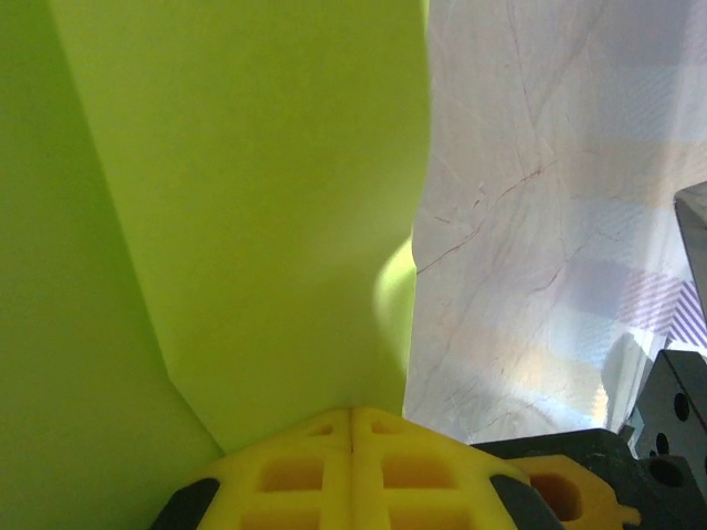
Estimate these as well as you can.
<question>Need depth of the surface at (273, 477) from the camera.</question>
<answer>71 mm</answer>
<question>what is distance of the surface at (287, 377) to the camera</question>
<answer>78 mm</answer>
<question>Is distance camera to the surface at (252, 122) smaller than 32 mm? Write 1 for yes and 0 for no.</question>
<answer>0</answer>
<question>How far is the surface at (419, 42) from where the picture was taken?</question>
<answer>78 mm</answer>
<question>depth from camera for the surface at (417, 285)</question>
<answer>101 mm</answer>
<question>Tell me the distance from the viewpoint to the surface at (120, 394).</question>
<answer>57 mm</answer>
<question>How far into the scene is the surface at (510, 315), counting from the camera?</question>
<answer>148 mm</answer>
